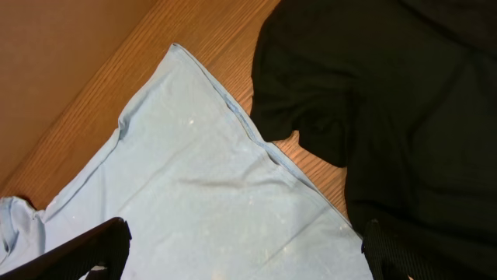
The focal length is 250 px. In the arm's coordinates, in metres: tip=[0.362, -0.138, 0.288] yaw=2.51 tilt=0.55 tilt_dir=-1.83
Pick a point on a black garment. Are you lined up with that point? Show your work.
Black garment: pixel (375, 78)
Spot straight below the gripper: (289, 177)
Gap right in the image ~ 0.120 m
Gap up in the image ~ 0.140 m
Image right, in the arm's axes = (cos(yaw), sin(yaw)) = (cos(2.51), sin(2.51)) = (-0.807, 0.590)
Image up, in the arm's axes = (-sin(yaw), cos(yaw)) = (-0.590, -0.807)
Move = gap right * image right + gap up * image up = 0.120 * (-0.807, 0.590) + 0.140 * (-0.590, -0.807) = (-0.179, -0.042) m
Goal = tip + move = (0.362, -0.138) + (-0.179, -0.042) = (0.183, -0.180) m
Distance to move = sqrt((-0.179)**2 + (-0.042)**2) = 0.184 m
Lined up (within 0.02 m)? 0.184 >= 0.02, so no
